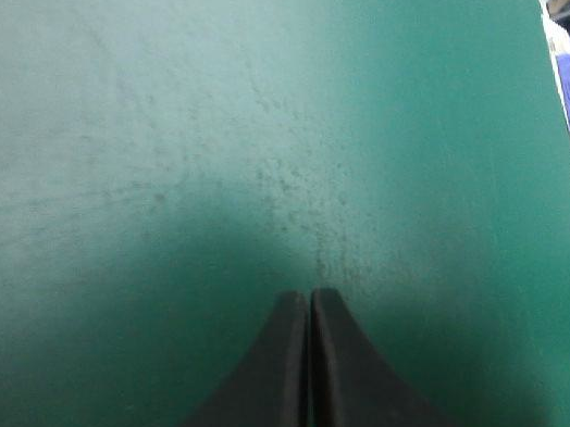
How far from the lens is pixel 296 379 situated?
85 millimetres

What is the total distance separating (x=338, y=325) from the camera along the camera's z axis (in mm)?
98

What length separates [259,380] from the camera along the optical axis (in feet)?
0.27

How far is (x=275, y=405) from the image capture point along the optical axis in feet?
0.25

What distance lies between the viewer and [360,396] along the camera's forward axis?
7.7 centimetres

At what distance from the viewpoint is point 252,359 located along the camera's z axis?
88 millimetres

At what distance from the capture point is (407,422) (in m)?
0.07

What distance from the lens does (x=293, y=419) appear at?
74mm

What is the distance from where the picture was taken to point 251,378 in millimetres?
83

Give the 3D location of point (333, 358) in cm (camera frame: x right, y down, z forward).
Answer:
(0.8, 2.3, 8.8)
